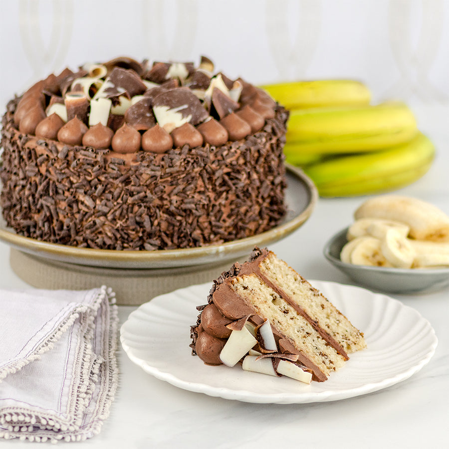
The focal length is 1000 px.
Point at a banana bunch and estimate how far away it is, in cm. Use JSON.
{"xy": [351, 138], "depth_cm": 92.2}
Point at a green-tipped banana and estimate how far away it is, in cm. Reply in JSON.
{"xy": [373, 169], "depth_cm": 93.8}
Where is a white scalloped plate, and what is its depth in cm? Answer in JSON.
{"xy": [357, 375], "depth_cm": 62.6}
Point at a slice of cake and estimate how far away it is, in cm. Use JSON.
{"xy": [273, 323], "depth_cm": 63.9}
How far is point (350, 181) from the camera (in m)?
0.94
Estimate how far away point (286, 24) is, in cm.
124.0
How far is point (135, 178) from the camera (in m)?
0.69
